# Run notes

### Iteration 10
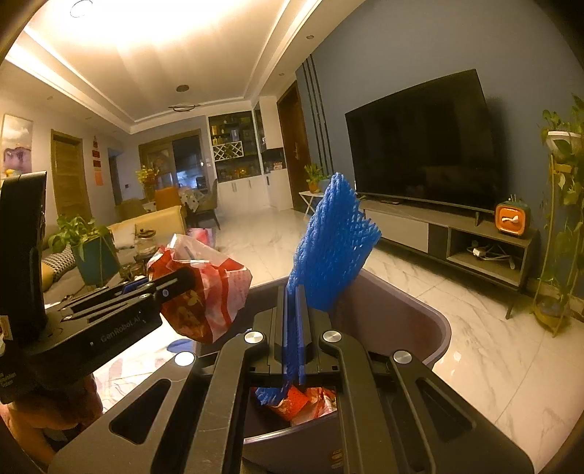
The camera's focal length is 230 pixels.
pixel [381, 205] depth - 173 centimeters
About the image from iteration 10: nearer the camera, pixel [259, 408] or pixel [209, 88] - pixel [259, 408]

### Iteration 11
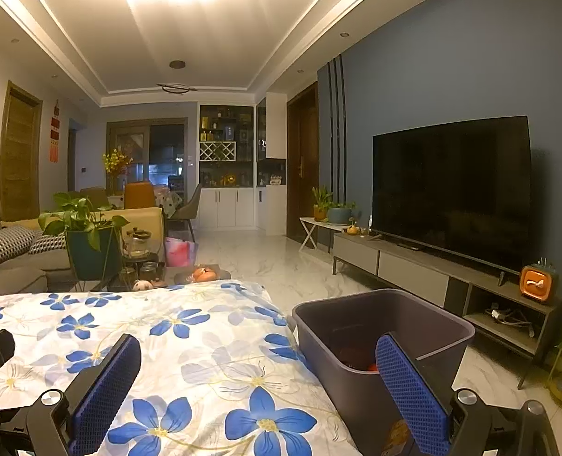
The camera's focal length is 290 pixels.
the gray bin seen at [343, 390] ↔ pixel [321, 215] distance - 278 centimeters
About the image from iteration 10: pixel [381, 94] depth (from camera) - 156 centimeters
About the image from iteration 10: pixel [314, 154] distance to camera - 310 centimeters
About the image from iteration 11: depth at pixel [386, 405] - 25 centimeters
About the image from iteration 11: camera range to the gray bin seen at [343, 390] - 26 centimeters
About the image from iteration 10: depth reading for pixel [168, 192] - 277 centimeters
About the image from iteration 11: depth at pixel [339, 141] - 311 centimeters
